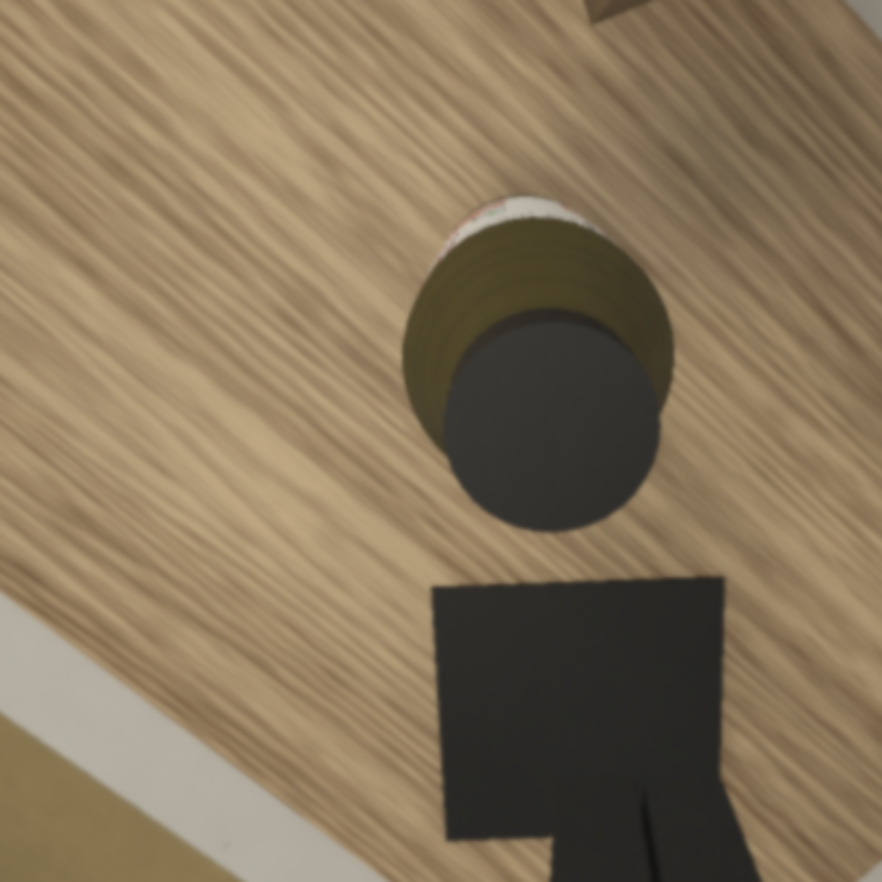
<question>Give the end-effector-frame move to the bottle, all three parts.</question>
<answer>Left: 1.1 centimeters, up: 5.2 centimeters, forward: 3.0 centimeters</answer>
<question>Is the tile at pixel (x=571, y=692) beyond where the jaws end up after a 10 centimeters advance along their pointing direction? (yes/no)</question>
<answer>Yes</answer>
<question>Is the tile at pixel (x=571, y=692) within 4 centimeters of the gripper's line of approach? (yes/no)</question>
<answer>No</answer>
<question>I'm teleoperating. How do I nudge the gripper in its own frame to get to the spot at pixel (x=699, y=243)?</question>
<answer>Right: 3.4 centimeters, up: 5.5 centimeters, forward: 18.9 centimeters</answer>
